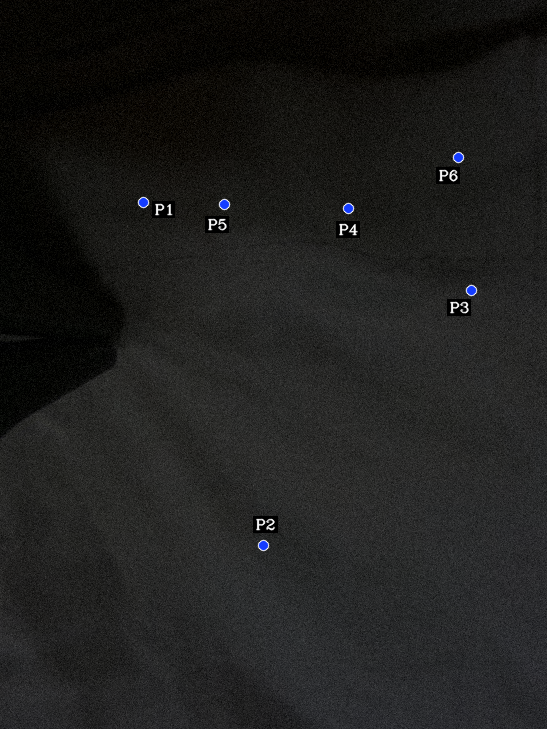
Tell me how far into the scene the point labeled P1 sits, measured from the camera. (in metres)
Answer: 0.085
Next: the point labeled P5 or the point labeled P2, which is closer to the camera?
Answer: point labeled P5
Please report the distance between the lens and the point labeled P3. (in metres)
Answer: 0.086
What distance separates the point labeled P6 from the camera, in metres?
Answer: 0.078
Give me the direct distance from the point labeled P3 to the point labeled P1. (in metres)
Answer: 0.060
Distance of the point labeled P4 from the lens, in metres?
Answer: 0.081
